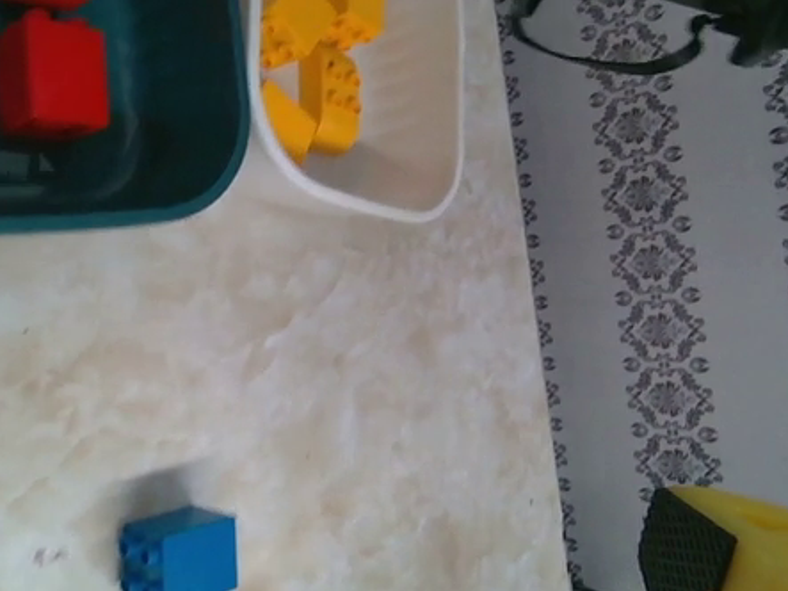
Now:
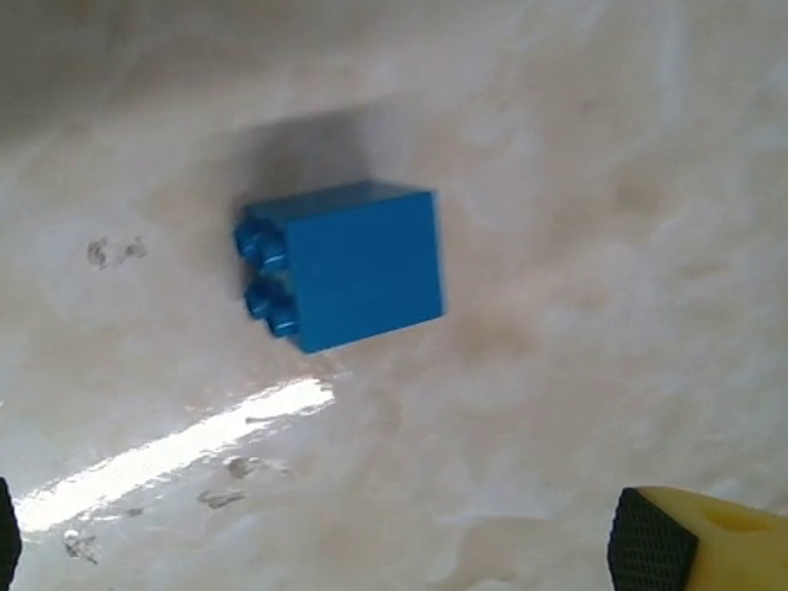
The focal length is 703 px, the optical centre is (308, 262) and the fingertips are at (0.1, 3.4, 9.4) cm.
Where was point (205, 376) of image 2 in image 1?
out of view
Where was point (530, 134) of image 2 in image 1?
[278, 474]
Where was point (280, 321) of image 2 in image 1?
out of view
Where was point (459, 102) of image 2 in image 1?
[240, 457]
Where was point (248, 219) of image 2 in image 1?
[128, 532]
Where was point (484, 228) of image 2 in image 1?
[251, 531]
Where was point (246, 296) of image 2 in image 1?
[122, 580]
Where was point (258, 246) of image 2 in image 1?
[141, 549]
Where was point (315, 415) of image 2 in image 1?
out of view
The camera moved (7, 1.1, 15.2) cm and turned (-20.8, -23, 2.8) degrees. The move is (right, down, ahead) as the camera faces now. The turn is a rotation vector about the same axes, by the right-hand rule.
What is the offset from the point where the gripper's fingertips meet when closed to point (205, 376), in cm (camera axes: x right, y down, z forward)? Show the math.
Match in image 1: out of view, so can't triangulate
Depth ≈ 18.6 cm
Right of the camera = (x - centre x) * depth / focal length = (205 - 308) * 18.6 / 703 = -2.7 cm
Down from the camera = (y - centre y) * depth / focal length = (376 - 262) * 18.6 / 703 = 3.0 cm
Offset = (right, down, depth) - fingertips = (-2.7, 3.0, 18.6) - (0.1, 3.4, 9.4) = (-2.8, -0.4, 9.2) cm
Between the fingers? no
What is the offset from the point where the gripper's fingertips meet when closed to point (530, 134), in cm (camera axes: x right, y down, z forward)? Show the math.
Match in image 1: (278, 474)
Lens distortion: small
With the camera's turn undone = (278, 474) rotated by (20.8, 23, -2.8) degrees = (574, 208)
Disparity in y = 208 - 134 = 74 px
Pixels from centre = 208 - 262 = -54 px
Depth = (focal length * move down - pixels from centre * move ahead) / disparity = (703 * 1.1 - (-54) * 15.2) / 74 = (773.3 - (-820.8)) / 74 = 1594.1 / 74 = 21.5 cm
Right of the camera = (x - centre x) * depth / focal length = (530 - 308) * 21.5 / 703 = 6.8 cm
Down from the camera = (y - centre y) * depth / focal length = (134 - 262) * 21.5 / 703 = -3.9 cm
Offset = (right, down, depth) - fingertips = (6.8, -3.9, 21.5) - (0.1, 3.4, 9.4) = (6.7, -7.3, 12.1) cm
Between the fingers? no
